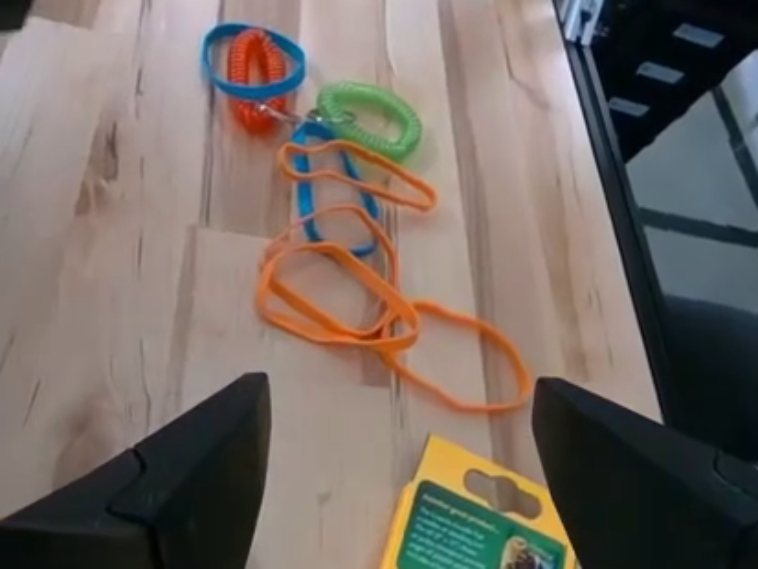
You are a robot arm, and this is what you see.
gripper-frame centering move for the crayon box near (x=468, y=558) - right by 3.2 cm, then down by 10.0 cm
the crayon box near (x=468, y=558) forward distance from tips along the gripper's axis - 7.1 cm
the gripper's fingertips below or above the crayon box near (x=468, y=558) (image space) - above
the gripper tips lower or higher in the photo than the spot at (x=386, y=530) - higher
